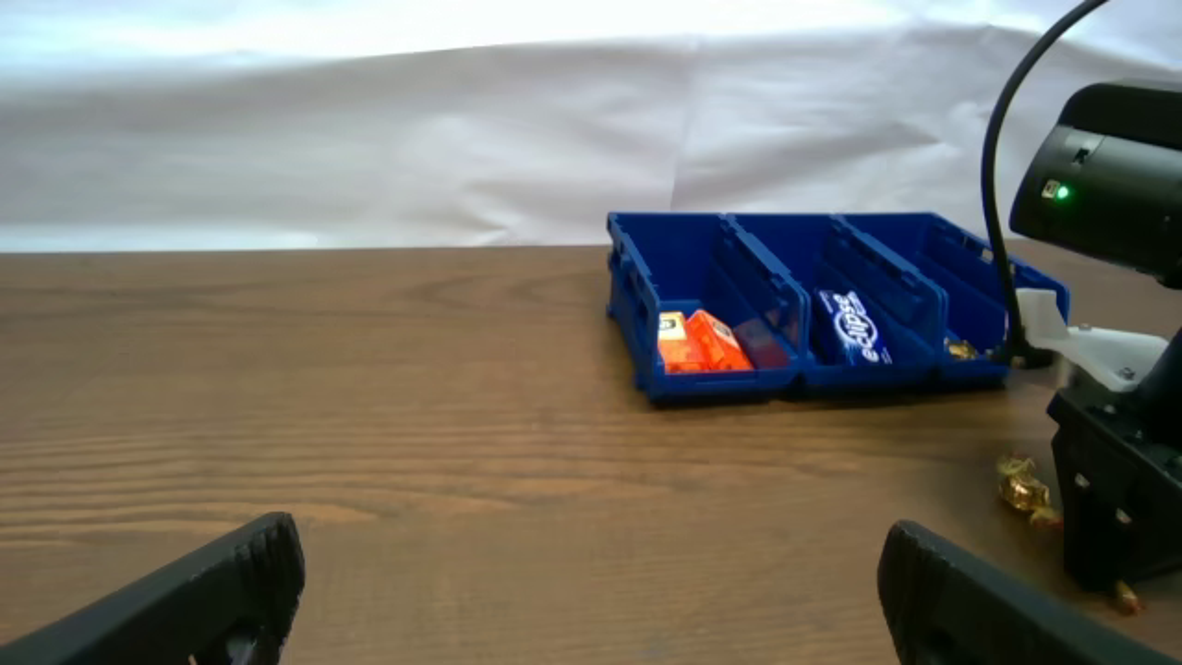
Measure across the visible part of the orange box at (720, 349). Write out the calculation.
Actual size ≈ 5.2 cm
Opposite edges: (697, 311), (734, 371)
Size in the image = √((734 - 697)² + (371 - 311)²) = 70 px
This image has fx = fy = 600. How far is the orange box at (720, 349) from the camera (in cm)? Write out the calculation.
Distance from the camera = focal length × actual size / size in the image = 600 × 5.2 / 70 = 44.6 cm
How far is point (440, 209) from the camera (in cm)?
58.3
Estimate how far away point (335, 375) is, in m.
0.417
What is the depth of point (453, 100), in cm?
53.1
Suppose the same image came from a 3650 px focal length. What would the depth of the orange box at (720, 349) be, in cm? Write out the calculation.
Distance from the camera = focal length × actual size / size in the image = 3650 × 5.2 / 70 = 271.1 cm
